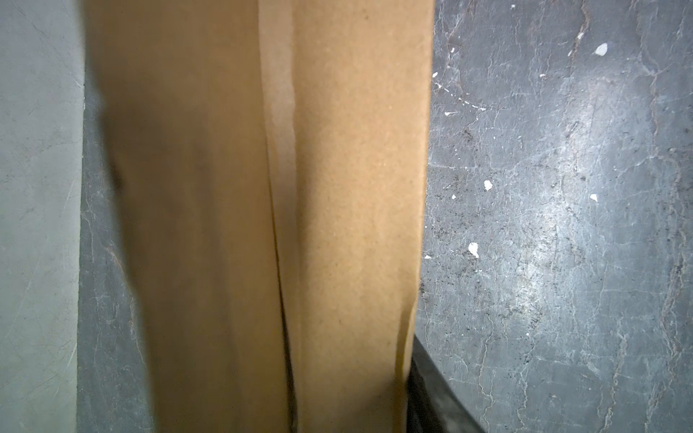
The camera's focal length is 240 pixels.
The depth gap between the point at [632, 212] and the farther point at [82, 389] is twenty-two centimetres.
The point at [465, 284] lies at a distance from the point at [632, 212] of about thirteen centimetres.
The distance from the camera to the point at [567, 247] is nineteen centimetres.
Measured from the camera, the point at [504, 215] is twenty centimetres away.
From the lens, the point at [465, 284] is about twenty-one centimetres away.
In the real scene, the point at [82, 389] and the point at [504, 215] are separated by sixty-six centimetres, point to point.
Measured in 3D, the distance from the point at [567, 247] to the point at [611, 328] is seven centimetres.
